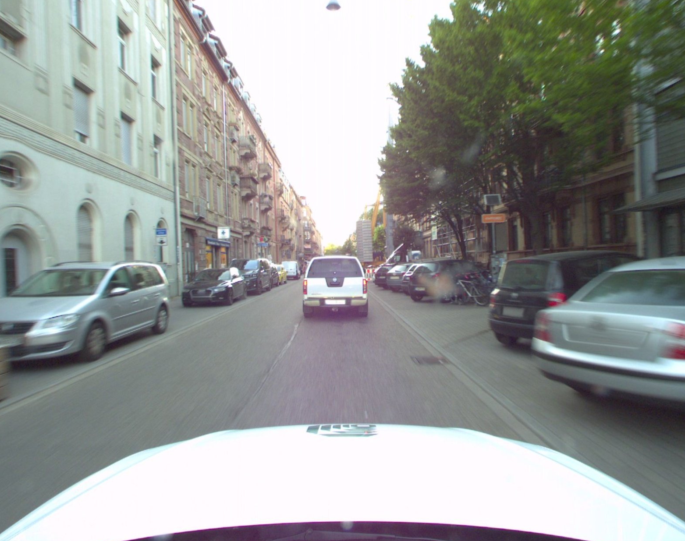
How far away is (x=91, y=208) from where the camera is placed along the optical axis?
14.0 m

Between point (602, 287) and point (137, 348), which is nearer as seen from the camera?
point (602, 287)

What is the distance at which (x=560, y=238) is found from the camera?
74.9 ft

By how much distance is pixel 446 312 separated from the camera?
11978 mm

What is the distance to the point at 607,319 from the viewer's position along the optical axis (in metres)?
3.78

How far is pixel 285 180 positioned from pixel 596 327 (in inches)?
2607

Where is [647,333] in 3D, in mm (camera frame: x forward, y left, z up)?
(3517, -2471, -505)

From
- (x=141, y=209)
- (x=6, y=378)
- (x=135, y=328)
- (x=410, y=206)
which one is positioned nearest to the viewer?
(x=6, y=378)

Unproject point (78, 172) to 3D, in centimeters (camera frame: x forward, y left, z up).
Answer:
(1309, 830, 303)

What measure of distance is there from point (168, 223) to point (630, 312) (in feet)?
65.4

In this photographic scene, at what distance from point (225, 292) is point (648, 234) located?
16.3 meters

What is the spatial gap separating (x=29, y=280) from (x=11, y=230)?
4.25 m

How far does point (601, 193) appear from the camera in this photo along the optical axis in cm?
1933

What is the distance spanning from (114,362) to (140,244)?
1188 cm

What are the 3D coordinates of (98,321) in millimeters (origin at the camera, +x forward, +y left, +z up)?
(7013, 4082, -834)

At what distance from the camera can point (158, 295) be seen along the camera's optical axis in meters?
9.31

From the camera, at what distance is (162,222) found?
1978 cm

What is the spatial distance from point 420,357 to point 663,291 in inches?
147

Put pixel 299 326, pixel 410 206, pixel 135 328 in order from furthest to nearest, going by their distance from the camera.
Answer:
pixel 410 206 > pixel 299 326 > pixel 135 328

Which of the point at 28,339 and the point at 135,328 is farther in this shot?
the point at 135,328

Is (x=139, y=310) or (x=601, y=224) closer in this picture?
(x=139, y=310)

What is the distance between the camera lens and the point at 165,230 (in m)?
17.9

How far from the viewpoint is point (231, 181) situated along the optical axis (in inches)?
1262
